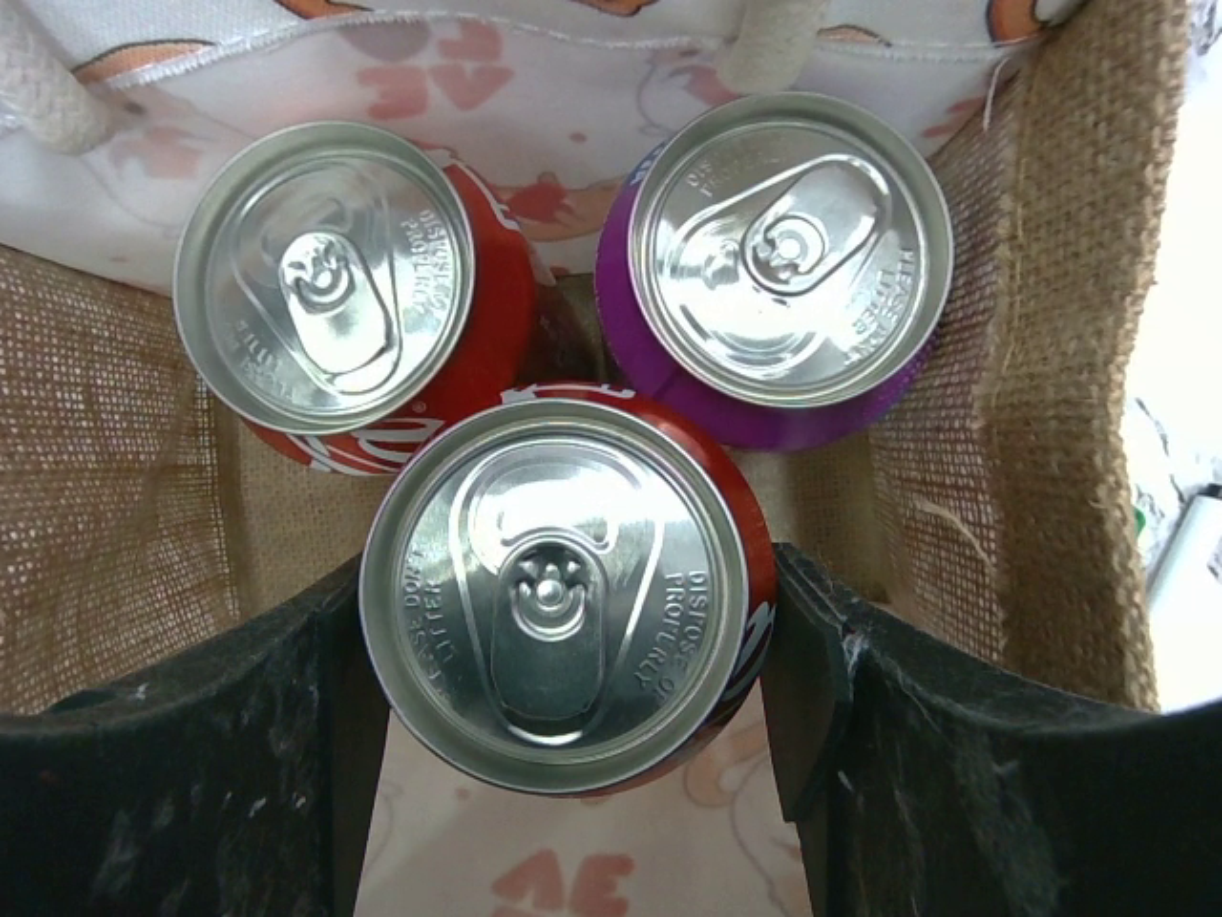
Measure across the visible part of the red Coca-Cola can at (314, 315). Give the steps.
Physical size: about 5.8 cm
Opposite edges: (210, 387), (491, 193)
Apparent size = sqrt((491 - 210)^2 + (387 - 193)^2) = 341 px
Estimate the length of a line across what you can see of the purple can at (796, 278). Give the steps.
Physical size: about 5.9 cm
Opposite edges: (631, 176), (925, 358)
Apparent size = sqrt((925 - 631)^2 + (358 - 176)^2) = 346 px
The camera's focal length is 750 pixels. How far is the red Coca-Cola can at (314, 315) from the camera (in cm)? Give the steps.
Depth = focal length * physical size / apparent size = 750 * 5.8 / 341 = 12.8 cm
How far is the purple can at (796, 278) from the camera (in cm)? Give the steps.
Depth = focal length * physical size / apparent size = 750 * 5.9 / 346 = 12.8 cm
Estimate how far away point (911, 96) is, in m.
0.127
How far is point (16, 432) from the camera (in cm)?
15.1
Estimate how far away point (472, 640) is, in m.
0.103
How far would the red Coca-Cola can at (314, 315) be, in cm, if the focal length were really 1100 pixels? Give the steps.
Depth = focal length * physical size / apparent size = 1100 * 5.8 / 341 = 18.7 cm
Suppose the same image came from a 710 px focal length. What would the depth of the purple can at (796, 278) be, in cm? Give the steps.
Depth = focal length * physical size / apparent size = 710 * 5.9 / 346 = 12.1 cm
